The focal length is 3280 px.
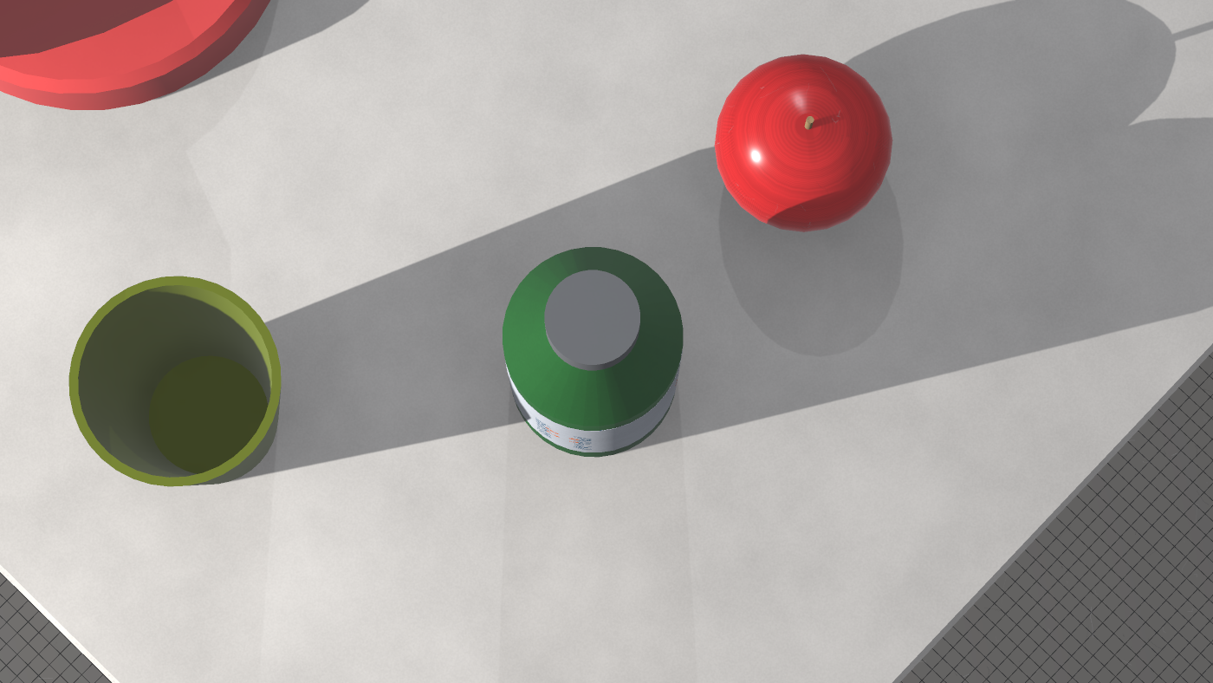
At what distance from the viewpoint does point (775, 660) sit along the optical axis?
44.86 inches

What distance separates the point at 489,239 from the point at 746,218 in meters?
0.091

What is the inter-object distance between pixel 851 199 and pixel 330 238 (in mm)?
186

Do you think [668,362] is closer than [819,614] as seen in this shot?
Yes

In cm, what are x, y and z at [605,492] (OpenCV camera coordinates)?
(0.0, 5.3, 114.8)

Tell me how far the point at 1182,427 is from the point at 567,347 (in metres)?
1.089

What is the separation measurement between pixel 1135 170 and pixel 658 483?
203 millimetres

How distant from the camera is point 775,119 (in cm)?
111.1

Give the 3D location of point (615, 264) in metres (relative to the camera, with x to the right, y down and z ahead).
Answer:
(0.003, -0.025, 1.056)

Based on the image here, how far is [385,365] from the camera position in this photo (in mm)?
1154

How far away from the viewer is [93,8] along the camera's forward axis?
107.3cm

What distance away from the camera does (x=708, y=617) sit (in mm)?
1142

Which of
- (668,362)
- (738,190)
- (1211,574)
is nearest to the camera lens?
(668,362)

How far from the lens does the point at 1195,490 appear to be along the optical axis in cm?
203.8

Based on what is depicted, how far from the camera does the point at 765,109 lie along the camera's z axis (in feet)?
3.652

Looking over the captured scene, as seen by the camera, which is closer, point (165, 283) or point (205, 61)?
point (165, 283)

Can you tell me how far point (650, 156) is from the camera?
1165 millimetres

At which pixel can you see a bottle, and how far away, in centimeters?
(593, 350), 102.1 centimeters
